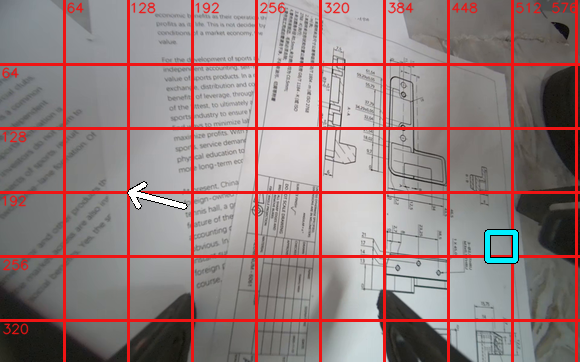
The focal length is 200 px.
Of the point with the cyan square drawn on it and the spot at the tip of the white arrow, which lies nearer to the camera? The spot at the tip of the white arrow, I think.
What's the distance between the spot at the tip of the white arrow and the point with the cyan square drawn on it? Somewhere around 0.24 m.
